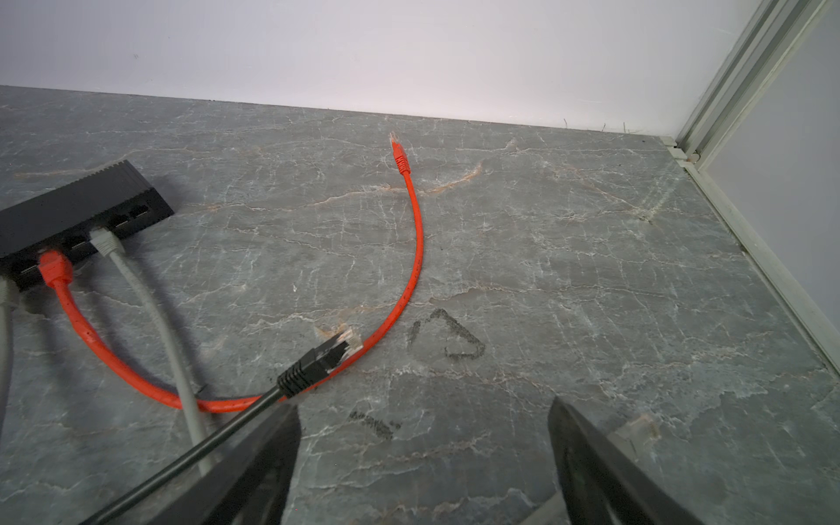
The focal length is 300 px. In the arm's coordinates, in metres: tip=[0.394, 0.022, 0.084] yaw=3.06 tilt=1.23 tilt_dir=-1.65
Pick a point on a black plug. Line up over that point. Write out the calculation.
Black plug: pixel (325, 357)
Spot straight below the gripper: (424, 468)
Error right in the image ≈ -0.047 m
Error up in the image ≈ 0.037 m
Image right, in the arm's axes = (cos(yaw), sin(yaw)) = (cos(3.06), sin(3.06)) = (-0.997, 0.082)
Image up, in the arm's axes = (-sin(yaw), cos(yaw)) = (-0.082, -0.997)
Move = error right × image right + error up × image up = -0.047 × (-0.997, 0.082) + 0.037 × (-0.082, -0.997) = (0.044, -0.041) m
Target = tip + move = (0.394, 0.022) + (0.044, -0.041) = (0.438, -0.019) m
Distance to move = √(0.044² + (-0.041)²) = 0.060 m
Already lined up (within 0.02 m)? 0.060 ≥ 0.02, so no
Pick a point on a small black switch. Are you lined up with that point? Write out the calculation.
Small black switch: pixel (77, 204)
Spot straight below the gripper: (424, 468)
Error right in the image ≈ -0.272 m
Error up in the image ≈ 0.162 m
Image right, in the arm's axes = (cos(yaw), sin(yaw)) = (cos(3.06), sin(3.06)) = (-0.997, 0.082)
Image up, in the arm's axes = (-sin(yaw), cos(yaw)) = (-0.082, -0.997)
Move = error right × image right + error up × image up = -0.272 × (-0.997, 0.082) + 0.162 × (-0.082, -0.997) = (0.258, -0.184) m
Target = tip + move = (0.394, 0.022) + (0.258, -0.184) = (0.652, -0.162) m
Distance to move = √(0.258² + (-0.184)²) = 0.317 m
Lined up (within 0.02 m)? 0.317 ≥ 0.02, so no
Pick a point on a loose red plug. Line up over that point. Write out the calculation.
Loose red plug: pixel (399, 156)
Spot straight below the gripper: (424, 468)
Error right in the image ≈ -0.021 m
Error up in the image ≈ 0.248 m
Image right, in the arm's axes = (cos(yaw), sin(yaw)) = (cos(3.06), sin(3.06)) = (-0.997, 0.082)
Image up, in the arm's axes = (-sin(yaw), cos(yaw)) = (-0.082, -0.997)
Move = error right × image right + error up × image up = -0.021 × (-0.997, 0.082) + 0.248 × (-0.082, -0.997) = (0.001, -0.249) m
Target = tip + move = (0.394, 0.022) + (0.001, -0.249) = (0.395, -0.227) m
Distance to move = √(0.001² + (-0.249)²) = 0.249 m
Already lined up (within 0.02 m)? 0.249 ≥ 0.02, so no
